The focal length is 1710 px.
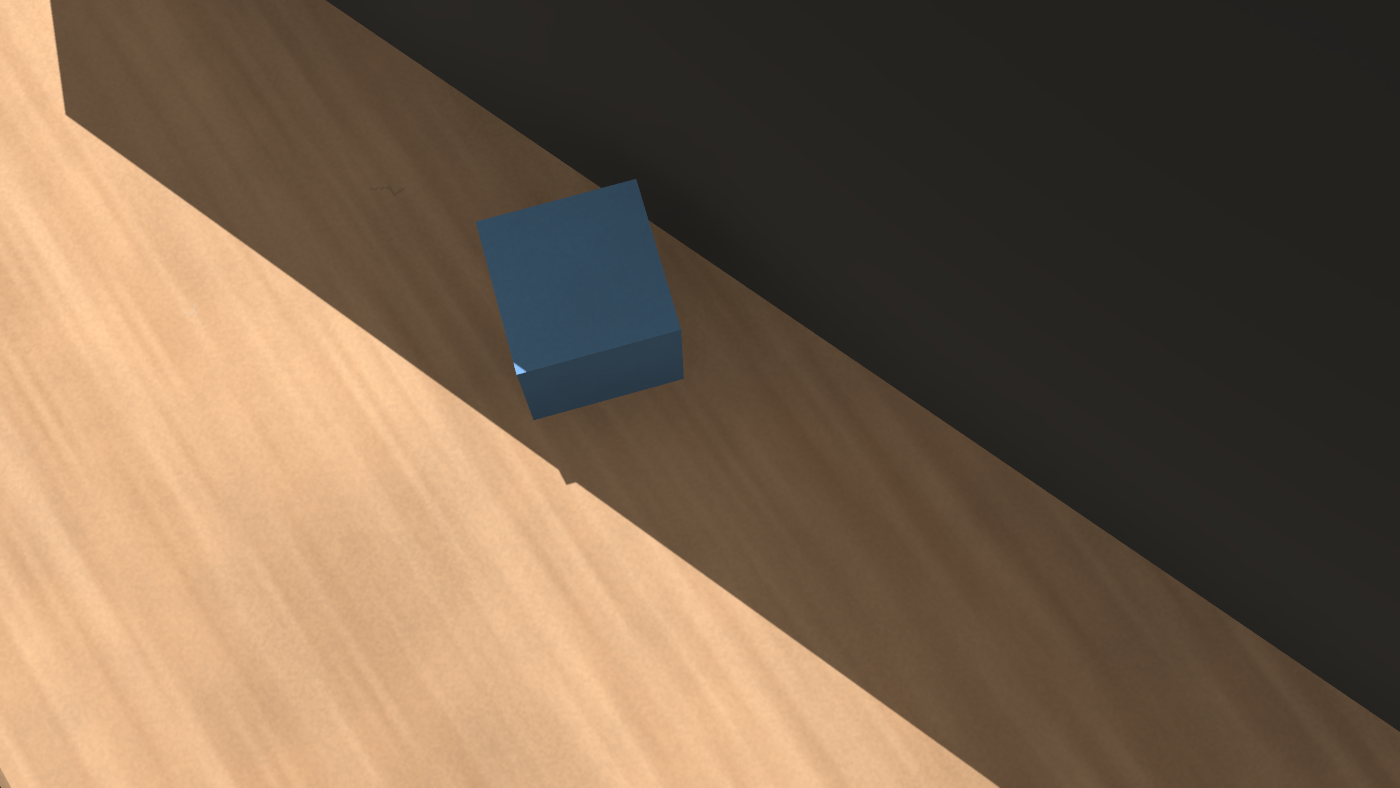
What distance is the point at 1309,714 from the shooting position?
11.24 inches

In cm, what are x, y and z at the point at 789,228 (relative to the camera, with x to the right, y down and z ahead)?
(1.4, -2.6, 26.9)

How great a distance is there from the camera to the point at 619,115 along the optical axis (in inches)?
10.82

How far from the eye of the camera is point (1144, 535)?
0.284m

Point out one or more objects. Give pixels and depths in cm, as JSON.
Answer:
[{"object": "cube", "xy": [583, 299], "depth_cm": 27.8}]

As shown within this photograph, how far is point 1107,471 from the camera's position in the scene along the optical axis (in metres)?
0.269

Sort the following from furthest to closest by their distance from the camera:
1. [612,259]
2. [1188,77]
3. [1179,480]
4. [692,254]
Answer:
1. [692,254]
2. [612,259]
3. [1179,480]
4. [1188,77]

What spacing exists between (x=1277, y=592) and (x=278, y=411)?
171 millimetres

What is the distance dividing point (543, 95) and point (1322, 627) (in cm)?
15.3

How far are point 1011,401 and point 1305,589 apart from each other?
0.172ft

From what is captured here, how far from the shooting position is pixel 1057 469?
284 millimetres

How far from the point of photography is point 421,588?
292 mm

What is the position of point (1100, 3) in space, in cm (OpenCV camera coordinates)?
(3.9, -3.8, 16.4)

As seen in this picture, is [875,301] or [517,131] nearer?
[875,301]

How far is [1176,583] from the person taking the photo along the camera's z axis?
29.2cm

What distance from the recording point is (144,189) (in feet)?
1.029

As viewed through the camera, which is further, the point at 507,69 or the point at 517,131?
the point at 517,131

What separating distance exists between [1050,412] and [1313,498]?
0.152ft
